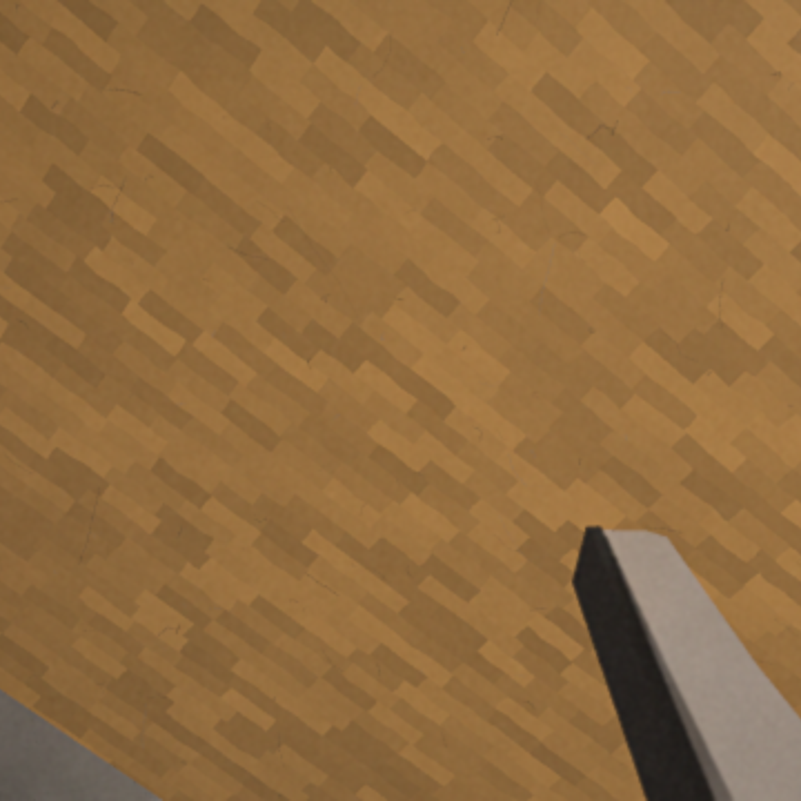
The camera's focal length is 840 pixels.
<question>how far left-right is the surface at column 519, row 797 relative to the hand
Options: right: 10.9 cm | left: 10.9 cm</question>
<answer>right: 10.9 cm</answer>
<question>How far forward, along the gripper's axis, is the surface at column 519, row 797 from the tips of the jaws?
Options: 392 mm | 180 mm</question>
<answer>180 mm</answer>
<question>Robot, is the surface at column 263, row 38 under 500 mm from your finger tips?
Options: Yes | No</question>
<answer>Yes</answer>
